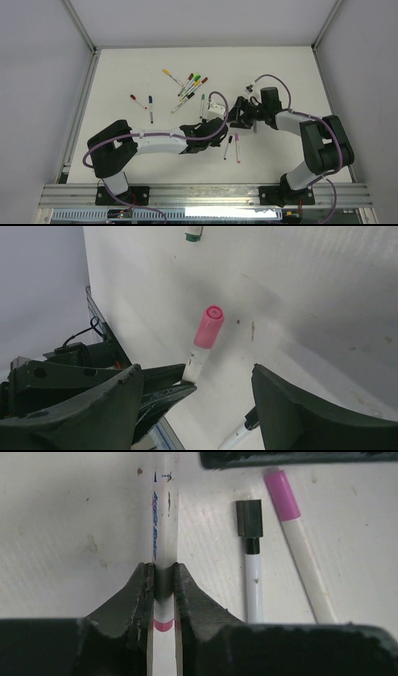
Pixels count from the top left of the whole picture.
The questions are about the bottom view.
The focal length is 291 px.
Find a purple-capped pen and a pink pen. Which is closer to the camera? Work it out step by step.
Purple-capped pen: pixel (298, 544), depth ≈ 18.2 cm
Pink pen: pixel (163, 506), depth ≈ 13.4 cm
Depths: 13.4 < 18.2
Answer: pink pen
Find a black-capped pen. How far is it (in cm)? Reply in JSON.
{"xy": [250, 547], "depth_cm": 17.6}
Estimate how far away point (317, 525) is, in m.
0.189
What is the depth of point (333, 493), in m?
0.189
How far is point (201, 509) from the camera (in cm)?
18.0
